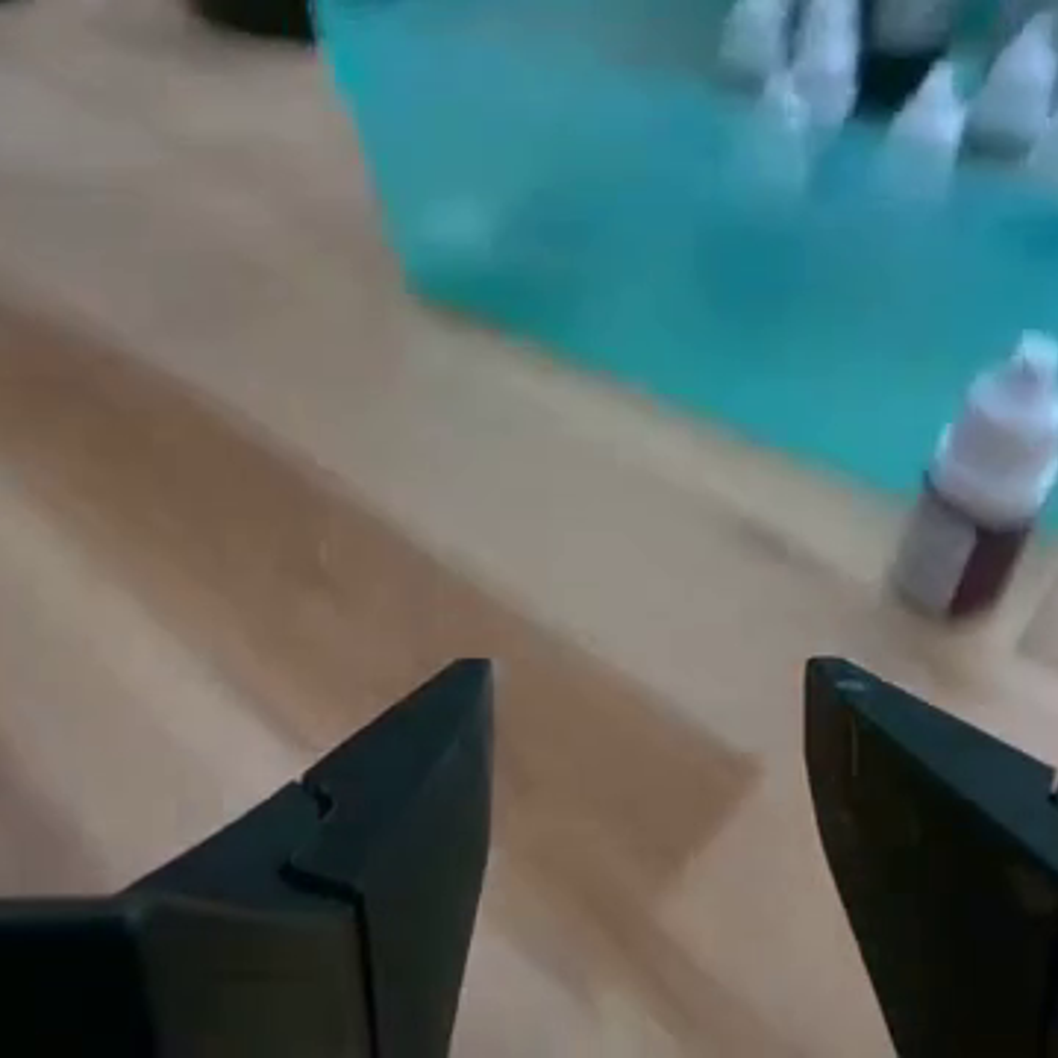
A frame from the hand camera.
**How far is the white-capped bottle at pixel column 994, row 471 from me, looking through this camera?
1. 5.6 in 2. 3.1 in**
1

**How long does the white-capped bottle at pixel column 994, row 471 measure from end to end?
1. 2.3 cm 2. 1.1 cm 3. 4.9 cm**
3

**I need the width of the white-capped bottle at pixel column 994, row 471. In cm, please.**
1.7 cm

